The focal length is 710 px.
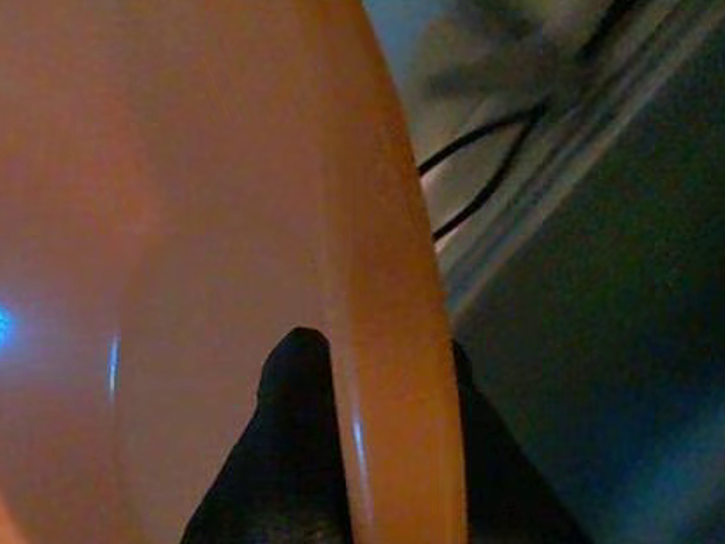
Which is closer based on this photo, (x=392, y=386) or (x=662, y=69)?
(x=392, y=386)

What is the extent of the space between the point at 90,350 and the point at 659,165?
251 mm

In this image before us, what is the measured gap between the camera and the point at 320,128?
0.065 m

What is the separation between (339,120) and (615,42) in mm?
342

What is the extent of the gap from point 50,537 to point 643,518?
27.1 centimetres

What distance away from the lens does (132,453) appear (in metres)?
0.172

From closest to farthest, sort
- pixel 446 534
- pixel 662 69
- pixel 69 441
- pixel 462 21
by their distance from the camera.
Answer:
pixel 446 534 < pixel 69 441 < pixel 662 69 < pixel 462 21

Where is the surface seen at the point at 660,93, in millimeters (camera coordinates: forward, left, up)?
(312, -128, 77)

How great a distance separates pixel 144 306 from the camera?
0.566ft

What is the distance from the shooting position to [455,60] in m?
0.382

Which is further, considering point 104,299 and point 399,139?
point 104,299

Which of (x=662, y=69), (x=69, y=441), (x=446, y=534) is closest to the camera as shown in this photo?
(x=446, y=534)

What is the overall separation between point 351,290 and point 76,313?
0.145m

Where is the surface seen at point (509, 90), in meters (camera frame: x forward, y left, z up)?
(0.332, -0.068, 0.084)

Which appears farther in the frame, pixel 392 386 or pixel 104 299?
pixel 104 299

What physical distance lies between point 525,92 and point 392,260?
0.955 ft

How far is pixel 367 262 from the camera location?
0.205ft

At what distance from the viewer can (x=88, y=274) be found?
0.182 metres

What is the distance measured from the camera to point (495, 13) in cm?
36.9

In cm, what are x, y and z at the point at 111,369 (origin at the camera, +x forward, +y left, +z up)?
(18.2, 6.8, -2.6)

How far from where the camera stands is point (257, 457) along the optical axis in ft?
0.214

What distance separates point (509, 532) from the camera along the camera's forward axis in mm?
60

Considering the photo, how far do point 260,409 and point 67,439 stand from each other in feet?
0.431
